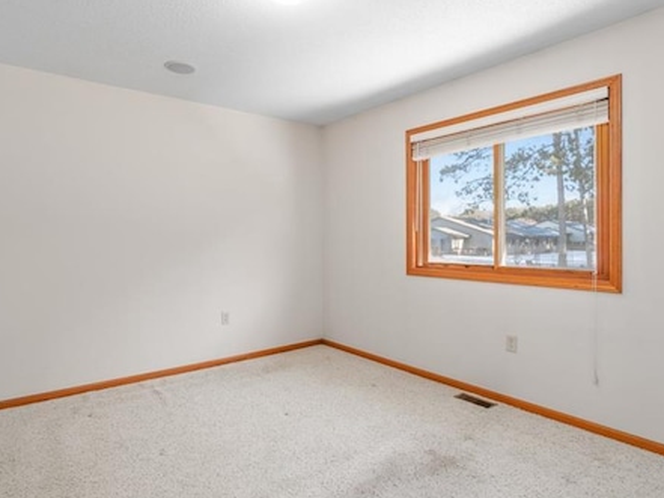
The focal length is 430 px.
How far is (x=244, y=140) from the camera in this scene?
4.06 m

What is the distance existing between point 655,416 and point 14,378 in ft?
12.9

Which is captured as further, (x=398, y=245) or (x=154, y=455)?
(x=398, y=245)

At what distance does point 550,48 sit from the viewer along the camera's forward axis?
274 cm

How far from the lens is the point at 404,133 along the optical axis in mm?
3715

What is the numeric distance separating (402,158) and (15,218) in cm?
298

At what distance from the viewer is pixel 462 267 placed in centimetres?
340

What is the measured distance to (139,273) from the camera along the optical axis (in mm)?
3465

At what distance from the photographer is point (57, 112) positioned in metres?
3.08

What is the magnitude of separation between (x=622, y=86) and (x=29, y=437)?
3.90 meters

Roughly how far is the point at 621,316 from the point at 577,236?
1.76 ft

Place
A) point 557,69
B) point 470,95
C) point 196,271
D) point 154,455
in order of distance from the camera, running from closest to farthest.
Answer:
1. point 154,455
2. point 557,69
3. point 470,95
4. point 196,271

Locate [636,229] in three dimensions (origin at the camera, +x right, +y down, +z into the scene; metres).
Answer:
(1.66, -0.11, 2.40)

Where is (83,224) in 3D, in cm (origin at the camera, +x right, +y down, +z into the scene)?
(-188, -19, 321)

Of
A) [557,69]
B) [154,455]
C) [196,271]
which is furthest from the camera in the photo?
[196,271]

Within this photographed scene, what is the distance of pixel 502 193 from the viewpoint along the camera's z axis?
3.18 meters

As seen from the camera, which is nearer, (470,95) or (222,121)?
(470,95)

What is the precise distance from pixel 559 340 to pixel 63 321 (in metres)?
3.41

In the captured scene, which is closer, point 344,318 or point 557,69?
point 557,69

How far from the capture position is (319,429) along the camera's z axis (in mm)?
2589

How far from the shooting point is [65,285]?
314 cm

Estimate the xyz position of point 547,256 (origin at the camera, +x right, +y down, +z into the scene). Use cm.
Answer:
(143, 5, 291)

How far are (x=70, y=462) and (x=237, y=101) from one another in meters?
2.89
